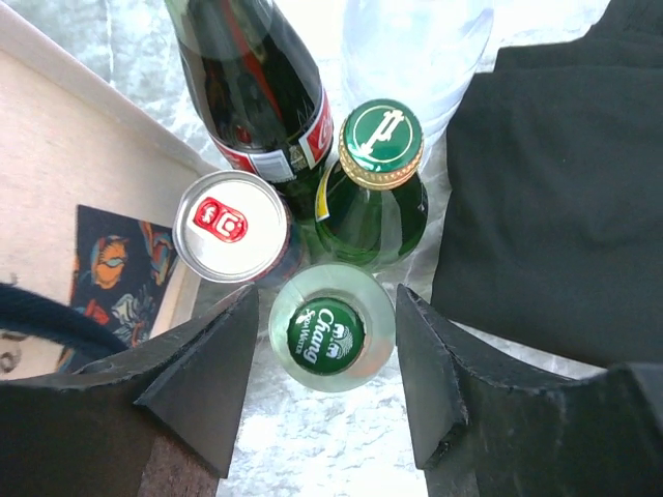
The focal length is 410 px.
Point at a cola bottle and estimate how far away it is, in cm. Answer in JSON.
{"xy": [259, 97], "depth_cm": 14.7}
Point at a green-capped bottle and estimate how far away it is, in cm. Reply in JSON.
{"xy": [333, 321], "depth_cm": 14.0}
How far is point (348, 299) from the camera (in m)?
0.167
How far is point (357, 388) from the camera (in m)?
0.299
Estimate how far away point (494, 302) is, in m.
0.280
